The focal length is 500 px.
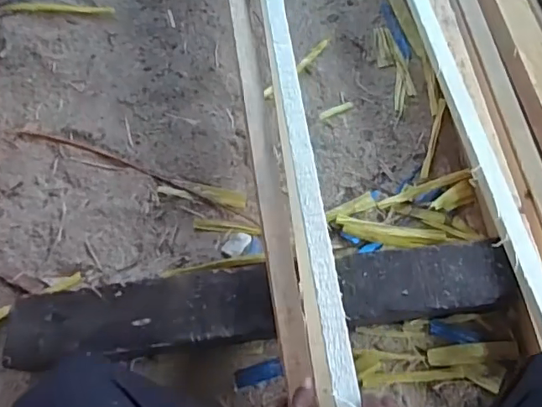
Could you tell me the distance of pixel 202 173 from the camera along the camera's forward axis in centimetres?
86.6

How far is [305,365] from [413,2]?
626mm

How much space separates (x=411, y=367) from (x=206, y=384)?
11.37 inches

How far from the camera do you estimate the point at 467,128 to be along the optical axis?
2.463 ft

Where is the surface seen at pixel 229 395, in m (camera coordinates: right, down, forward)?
(-0.054, 0.263, 0.739)

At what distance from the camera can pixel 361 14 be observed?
38.35 inches

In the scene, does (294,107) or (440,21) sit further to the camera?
(440,21)

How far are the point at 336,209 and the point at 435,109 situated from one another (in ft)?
0.848

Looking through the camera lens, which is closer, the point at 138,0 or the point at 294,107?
the point at 294,107

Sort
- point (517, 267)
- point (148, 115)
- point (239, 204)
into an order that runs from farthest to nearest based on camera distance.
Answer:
point (148, 115), point (239, 204), point (517, 267)

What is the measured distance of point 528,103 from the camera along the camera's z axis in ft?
2.610

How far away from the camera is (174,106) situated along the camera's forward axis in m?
0.930

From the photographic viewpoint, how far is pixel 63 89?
0.962 m

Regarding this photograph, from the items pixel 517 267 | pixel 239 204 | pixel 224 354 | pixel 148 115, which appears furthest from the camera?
pixel 148 115

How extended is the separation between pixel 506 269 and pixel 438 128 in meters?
0.272

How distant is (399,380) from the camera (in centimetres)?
73.1

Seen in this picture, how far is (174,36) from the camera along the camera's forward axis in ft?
3.244

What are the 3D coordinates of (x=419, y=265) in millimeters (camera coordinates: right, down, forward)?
(206, 85, 688)

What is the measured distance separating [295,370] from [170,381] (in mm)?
213

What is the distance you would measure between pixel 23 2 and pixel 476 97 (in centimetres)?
89.1

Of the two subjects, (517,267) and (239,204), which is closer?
(517,267)

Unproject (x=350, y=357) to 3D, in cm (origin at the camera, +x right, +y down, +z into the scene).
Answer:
(9.2, 17.5, 59.1)

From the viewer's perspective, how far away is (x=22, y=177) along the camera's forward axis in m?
0.888
